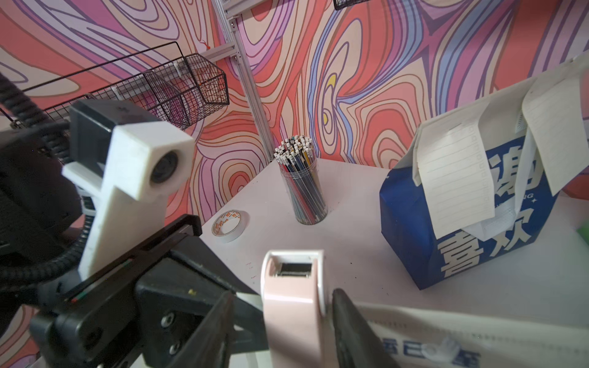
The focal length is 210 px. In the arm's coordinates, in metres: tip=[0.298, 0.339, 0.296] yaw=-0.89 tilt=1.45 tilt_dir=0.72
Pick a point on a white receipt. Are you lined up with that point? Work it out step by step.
White receipt: pixel (455, 173)
Spot straight below the gripper: (286, 301)
Offset right in the picture ≈ 0.178 m
Offset up in the picture ≈ 0.151 m
Picture right, in the arm's axes = (cos(yaw), sin(yaw)) = (cos(-0.89), sin(-0.89)) = (0.629, -0.777)
Picture up, in the arm's axes = (-sin(yaw), cos(yaw)) = (0.777, 0.629)
Move = offset right · picture right + offset up · picture up = 0.178 · (0.629, -0.777) + 0.151 · (0.777, 0.629) = (0.229, -0.043) m
Goal = tip + move = (0.298, 0.339) + (0.229, -0.043) = (0.527, 0.296) m
Length of the move = √(0.229² + (-0.043)²) = 0.233 m
Lined up (within 0.02 m)? 0.233 ≥ 0.02, so no
